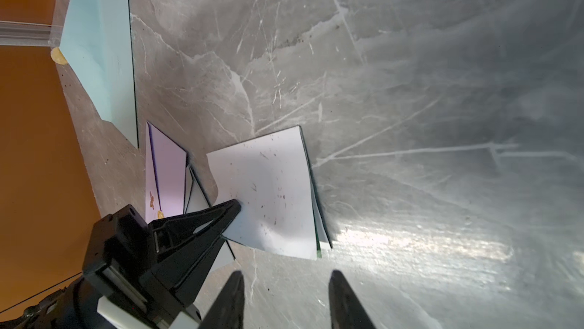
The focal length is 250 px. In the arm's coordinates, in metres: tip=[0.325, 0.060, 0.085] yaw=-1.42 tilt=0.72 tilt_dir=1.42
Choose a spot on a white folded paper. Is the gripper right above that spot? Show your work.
White folded paper: pixel (268, 194)
Going straight down, the gripper lands at: (369, 205)
Error right in the image ≈ -0.085 m
Error up in the image ≈ -0.020 m (measured parallel to the ground, though from here the point appears above the landing spot)
Image right, in the arm's axes = (cos(yaw), sin(yaw)) = (cos(-1.42), sin(-1.42)) = (0.150, -0.989)
Image up, in the arm's axes = (-sin(yaw), cos(yaw)) = (0.989, 0.150)
Move = error right * image right + error up * image up = -0.085 * (0.150, -0.989) + (-0.020) * (0.989, 0.150) = (-0.033, 0.081) m
Goal = tip + move = (0.325, 0.060) + (-0.033, 0.081) = (0.292, 0.141) m
Distance to move = sqrt((-0.033)^2 + 0.081^2) = 0.087 m
Lined up (within 0.02 m)? 0.087 >= 0.02, so no
